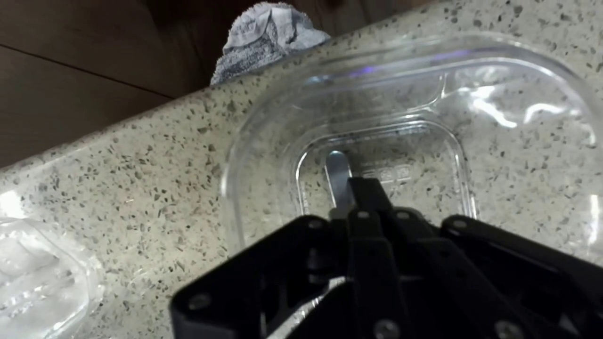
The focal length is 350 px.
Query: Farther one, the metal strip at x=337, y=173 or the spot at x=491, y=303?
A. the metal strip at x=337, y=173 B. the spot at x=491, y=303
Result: A
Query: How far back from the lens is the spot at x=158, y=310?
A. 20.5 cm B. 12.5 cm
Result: A
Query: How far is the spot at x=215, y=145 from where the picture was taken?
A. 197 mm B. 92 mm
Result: A
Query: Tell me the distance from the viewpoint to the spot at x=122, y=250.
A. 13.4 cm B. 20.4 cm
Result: B
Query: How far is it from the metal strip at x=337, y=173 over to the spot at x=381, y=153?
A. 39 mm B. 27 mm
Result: B
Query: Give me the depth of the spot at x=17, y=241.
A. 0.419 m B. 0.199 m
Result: B
